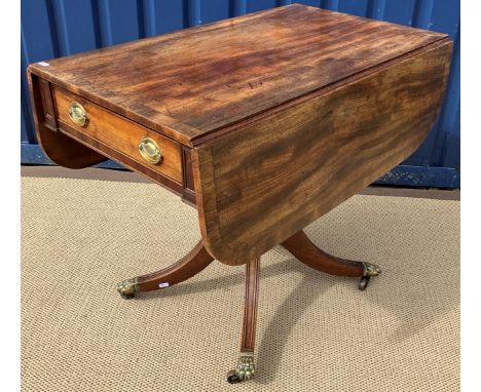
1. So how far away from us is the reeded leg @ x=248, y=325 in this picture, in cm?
204.1
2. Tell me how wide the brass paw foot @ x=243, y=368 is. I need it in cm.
4.3
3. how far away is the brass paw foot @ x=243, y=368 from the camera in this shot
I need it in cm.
199.4
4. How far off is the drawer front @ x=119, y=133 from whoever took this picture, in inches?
68.9
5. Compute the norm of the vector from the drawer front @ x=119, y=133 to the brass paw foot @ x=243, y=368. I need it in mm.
628
